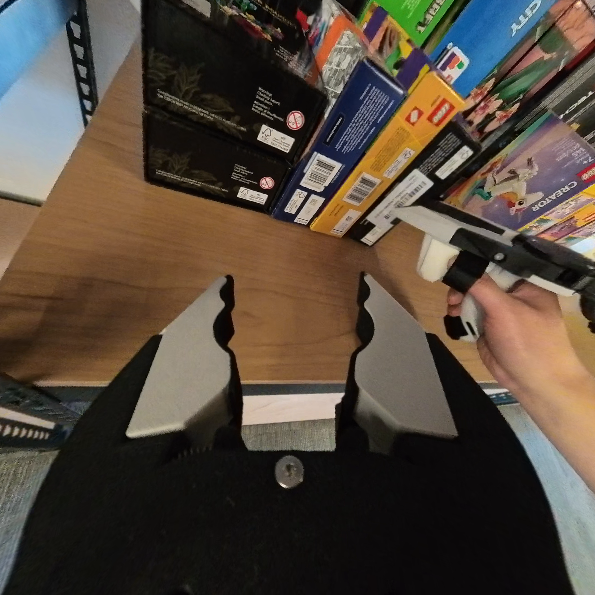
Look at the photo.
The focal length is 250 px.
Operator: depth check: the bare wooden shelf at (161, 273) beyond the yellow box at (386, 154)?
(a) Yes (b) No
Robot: (b)
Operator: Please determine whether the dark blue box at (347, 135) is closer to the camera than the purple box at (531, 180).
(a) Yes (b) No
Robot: (a)
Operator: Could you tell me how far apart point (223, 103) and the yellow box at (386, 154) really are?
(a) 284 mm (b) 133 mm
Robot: (b)
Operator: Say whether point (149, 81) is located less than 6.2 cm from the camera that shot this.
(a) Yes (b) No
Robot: (b)
